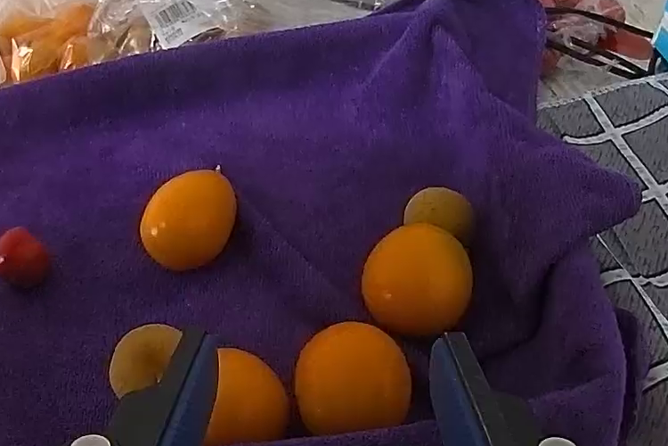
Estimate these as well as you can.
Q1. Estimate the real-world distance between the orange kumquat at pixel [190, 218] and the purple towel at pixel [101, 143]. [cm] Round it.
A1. 11 cm

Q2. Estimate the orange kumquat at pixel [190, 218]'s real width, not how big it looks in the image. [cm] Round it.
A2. 3 cm

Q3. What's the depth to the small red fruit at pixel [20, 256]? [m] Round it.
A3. 0.19 m

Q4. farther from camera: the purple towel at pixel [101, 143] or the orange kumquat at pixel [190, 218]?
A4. The purple towel

